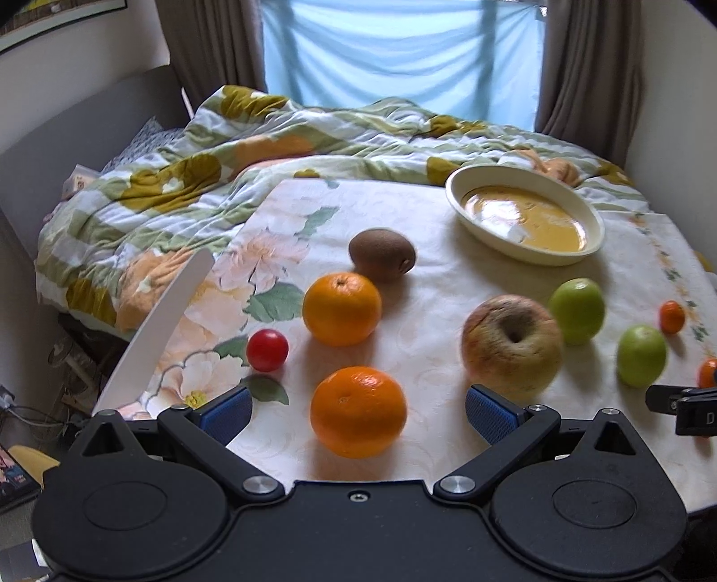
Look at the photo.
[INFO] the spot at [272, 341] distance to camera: 23.5 centimeters
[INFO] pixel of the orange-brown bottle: not in frame
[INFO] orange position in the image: [359, 411]
